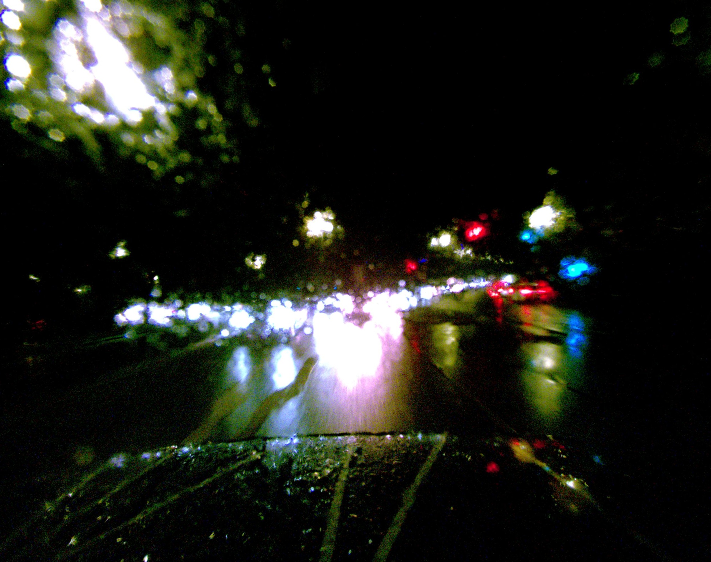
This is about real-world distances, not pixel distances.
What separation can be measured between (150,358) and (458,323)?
10981mm

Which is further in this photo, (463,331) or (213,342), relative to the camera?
(463,331)

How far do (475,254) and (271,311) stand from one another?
886cm

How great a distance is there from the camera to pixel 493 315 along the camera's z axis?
1196 centimetres

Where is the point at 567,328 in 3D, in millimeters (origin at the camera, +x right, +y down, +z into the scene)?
(7927, 1756, 10281)

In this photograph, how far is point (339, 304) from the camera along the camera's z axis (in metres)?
22.5

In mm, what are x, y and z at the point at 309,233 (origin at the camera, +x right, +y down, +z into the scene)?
(-13143, -13467, 79958)

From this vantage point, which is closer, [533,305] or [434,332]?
[434,332]

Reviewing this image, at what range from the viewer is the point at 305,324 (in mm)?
12400

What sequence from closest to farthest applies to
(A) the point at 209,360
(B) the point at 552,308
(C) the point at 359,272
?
(A) the point at 209,360
(B) the point at 552,308
(C) the point at 359,272

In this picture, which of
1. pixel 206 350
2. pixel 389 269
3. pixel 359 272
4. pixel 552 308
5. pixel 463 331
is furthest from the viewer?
pixel 389 269

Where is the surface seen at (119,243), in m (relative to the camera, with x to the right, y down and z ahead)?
(-7.27, -1.16, 8.53)

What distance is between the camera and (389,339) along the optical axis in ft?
31.0

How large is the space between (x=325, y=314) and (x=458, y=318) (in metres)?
12.1

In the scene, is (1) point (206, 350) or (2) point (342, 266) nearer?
(1) point (206, 350)

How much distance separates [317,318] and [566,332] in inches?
492

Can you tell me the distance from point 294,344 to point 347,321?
663 cm

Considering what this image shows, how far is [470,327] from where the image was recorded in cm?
1169

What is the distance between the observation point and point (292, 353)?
25.1ft

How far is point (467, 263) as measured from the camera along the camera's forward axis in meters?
12.3

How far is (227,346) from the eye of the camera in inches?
349

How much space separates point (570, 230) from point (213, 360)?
24.8 metres

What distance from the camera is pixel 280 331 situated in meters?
9.02
